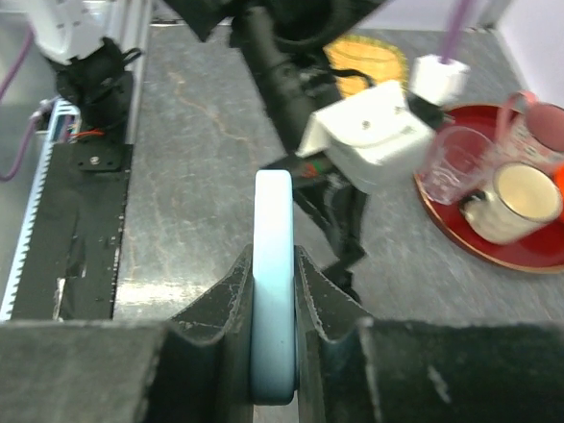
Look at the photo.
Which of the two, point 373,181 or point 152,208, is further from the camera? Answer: point 152,208
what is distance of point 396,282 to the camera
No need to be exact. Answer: 51 centimeters
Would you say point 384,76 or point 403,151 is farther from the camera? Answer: point 384,76
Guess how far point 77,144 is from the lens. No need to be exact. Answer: 55 centimeters
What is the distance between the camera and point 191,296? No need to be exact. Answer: 47 centimeters
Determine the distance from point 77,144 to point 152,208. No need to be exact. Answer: 15 centimeters
